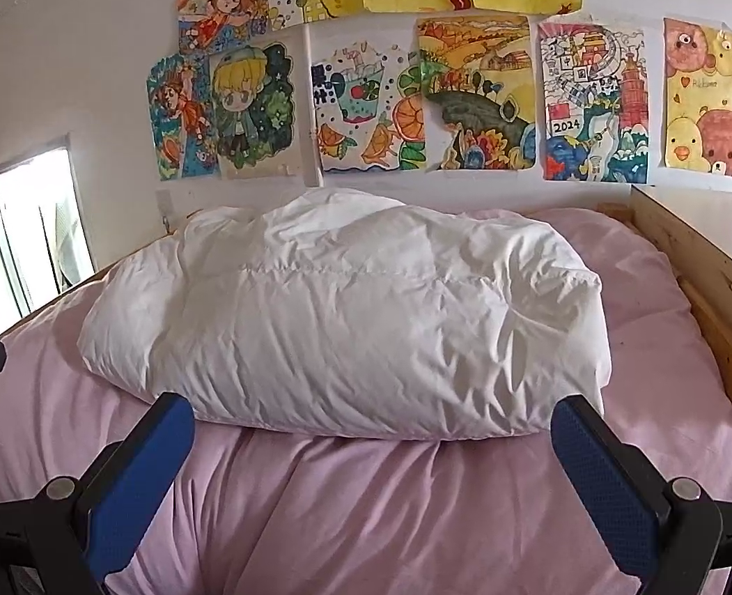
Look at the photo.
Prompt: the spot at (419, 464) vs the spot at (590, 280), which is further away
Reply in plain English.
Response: I'd go with the spot at (419, 464).

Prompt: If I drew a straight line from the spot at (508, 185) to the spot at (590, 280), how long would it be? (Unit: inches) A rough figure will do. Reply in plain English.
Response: Roughly 32in.

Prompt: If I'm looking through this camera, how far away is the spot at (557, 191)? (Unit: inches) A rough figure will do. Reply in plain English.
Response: Its depth is about 35in.

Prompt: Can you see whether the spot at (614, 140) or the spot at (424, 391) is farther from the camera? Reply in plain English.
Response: It's the spot at (614, 140).

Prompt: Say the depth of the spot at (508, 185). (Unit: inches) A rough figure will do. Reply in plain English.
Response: Close to 36in.

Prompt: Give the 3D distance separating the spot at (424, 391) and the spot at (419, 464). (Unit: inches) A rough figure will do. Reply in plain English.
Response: I'd say 4in.

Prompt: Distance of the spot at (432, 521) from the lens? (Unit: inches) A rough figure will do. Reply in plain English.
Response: I'd estimate 8in.

